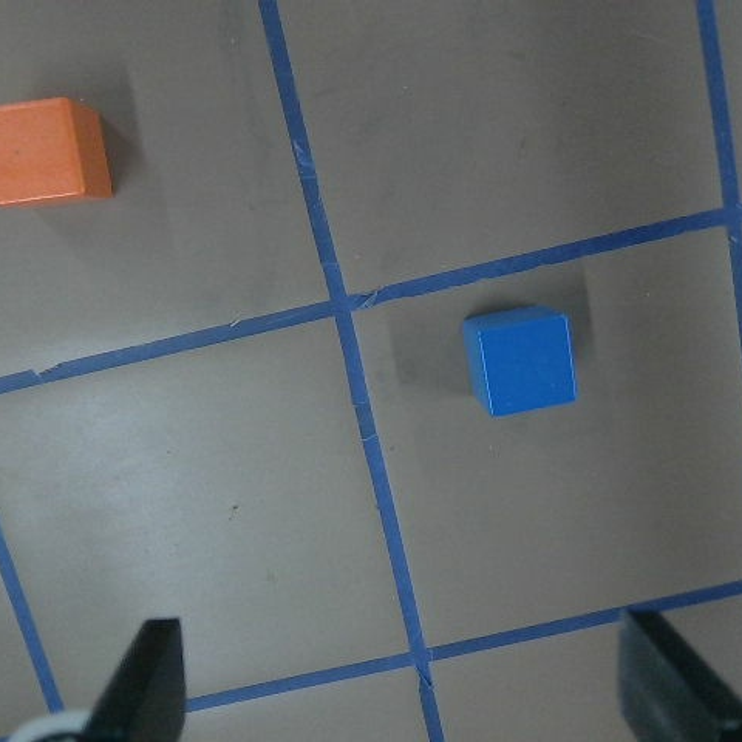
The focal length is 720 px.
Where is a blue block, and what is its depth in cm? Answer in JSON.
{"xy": [520, 354], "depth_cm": 38.5}
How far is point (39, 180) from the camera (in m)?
0.368
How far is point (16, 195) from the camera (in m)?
0.370
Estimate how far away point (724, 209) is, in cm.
42.0
